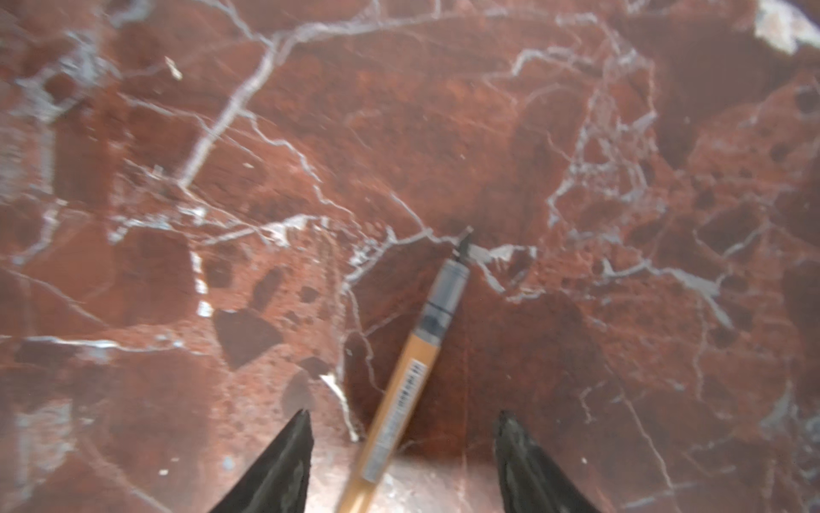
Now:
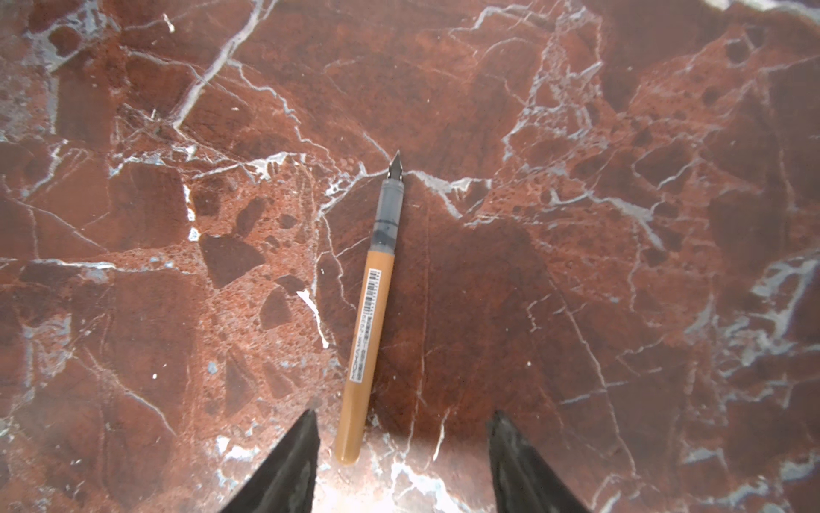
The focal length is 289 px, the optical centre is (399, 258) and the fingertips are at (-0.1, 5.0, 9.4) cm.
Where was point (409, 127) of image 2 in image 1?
[442, 186]
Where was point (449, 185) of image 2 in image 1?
[489, 253]
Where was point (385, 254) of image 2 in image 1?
[431, 345]
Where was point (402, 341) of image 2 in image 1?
[441, 434]
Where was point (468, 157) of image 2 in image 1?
[509, 221]
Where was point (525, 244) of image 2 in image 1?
[577, 322]
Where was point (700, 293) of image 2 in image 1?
[776, 380]
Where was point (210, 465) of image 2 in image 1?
out of view
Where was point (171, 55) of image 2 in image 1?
[177, 105]
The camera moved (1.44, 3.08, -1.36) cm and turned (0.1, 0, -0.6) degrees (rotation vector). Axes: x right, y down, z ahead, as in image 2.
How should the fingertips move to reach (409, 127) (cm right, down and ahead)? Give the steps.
Match in image 1: (442, 186)
Lens distortion: small
Corrected for the turn = (442, 186) rotated by (-0.1, 0, 0.6) degrees = (443, 187)
Parallax in y = 187 - 127 = 60 px
Pixels from centre = 187 - 258 = -71 px
Depth = (focal length · move down - pixels from centre · move ahead) / parallax = (289 · 3.08 - (-71) · (-1.36)) / 60 = (890.12 - 96.56) / 60 = 793.56 / 60 = 13.2 cm
Right of the camera ≈ 0.5 cm
Down from the camera ≈ -5.6 cm
Offset = (right, down, depth) - fingertips = (0.5, -5.6, 13.2) - (-0.1, 5.0, 9.4) = (0.6, -10.6, 3.8) cm
Between the fingers? no
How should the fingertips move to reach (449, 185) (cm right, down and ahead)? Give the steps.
Match in image 1: (489, 253)
Lens distortion: small
Corrected for the turn = (489, 253) rotated by (-0.1, 0, 0.6) degrees = (489, 254)
Parallax in y = 254 - 185 = 69 px
Pixels from centre = 254 - 258 = -4 px
Depth = (focal length · move down - pixels from centre · move ahead) / parallax = (289 · 3.08 - (-4) · (-1.36)) / 69 = (890.12 - 5.44) / 69 = 884.68 / 69 = 12.8 cm
Right of the camera ≈ 2.2 cm
Down from the camera ≈ -3.0 cm
Offset = (right, down, depth) - fingertips = (2.2, -3.0, 12.8) - (-0.1, 5.0, 9.4) = (2.3, -8.0, 3.4) cm
Between the fingers? no
